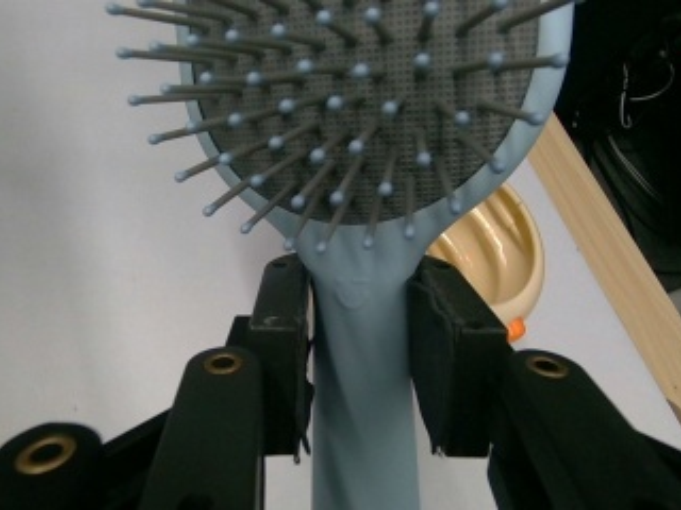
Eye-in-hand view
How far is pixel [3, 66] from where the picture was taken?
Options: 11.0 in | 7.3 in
11.0 in
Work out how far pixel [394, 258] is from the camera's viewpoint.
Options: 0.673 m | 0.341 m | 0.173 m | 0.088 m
0.088 m
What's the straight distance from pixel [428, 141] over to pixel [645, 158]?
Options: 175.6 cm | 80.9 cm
175.6 cm
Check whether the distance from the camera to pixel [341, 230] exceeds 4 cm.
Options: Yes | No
Yes
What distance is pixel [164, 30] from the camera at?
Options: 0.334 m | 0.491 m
0.334 m
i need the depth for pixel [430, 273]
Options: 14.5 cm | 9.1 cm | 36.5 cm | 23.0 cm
9.1 cm
